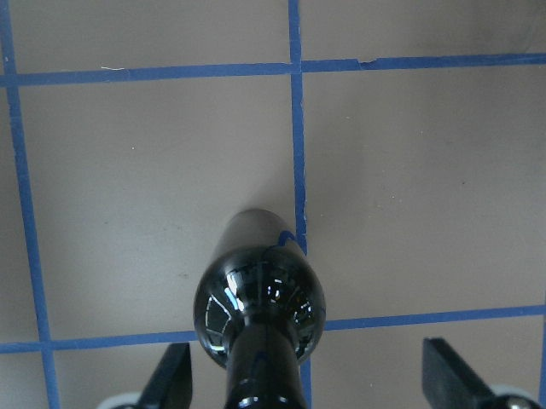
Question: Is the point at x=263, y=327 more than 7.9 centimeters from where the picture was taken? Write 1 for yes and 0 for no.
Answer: 1

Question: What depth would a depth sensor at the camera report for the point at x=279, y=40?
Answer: roughly 34 centimeters

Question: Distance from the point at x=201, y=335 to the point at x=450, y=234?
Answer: roughly 27 centimeters

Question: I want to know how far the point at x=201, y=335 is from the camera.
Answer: roughly 20 centimeters

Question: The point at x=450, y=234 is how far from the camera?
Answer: roughly 37 centimeters

